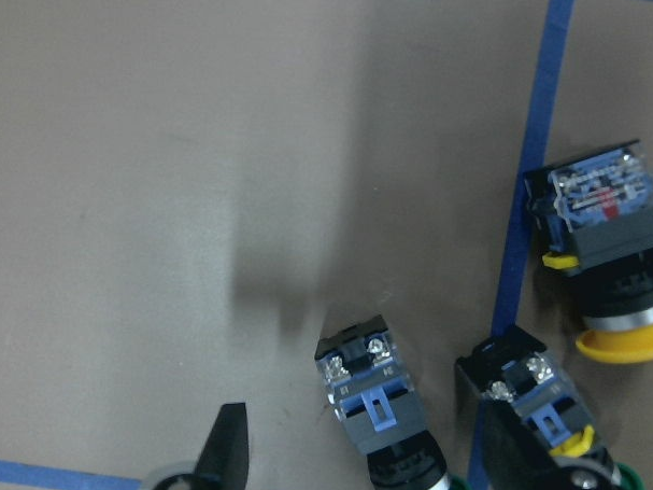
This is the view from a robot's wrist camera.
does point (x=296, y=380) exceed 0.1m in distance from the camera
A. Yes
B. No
A
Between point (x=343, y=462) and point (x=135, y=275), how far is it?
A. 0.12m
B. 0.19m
A
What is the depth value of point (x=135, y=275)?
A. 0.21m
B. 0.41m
A
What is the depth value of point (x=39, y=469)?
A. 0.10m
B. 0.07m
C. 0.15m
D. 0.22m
D
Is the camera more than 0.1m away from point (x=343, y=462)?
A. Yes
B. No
A
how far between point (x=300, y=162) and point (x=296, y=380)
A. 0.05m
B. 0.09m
B
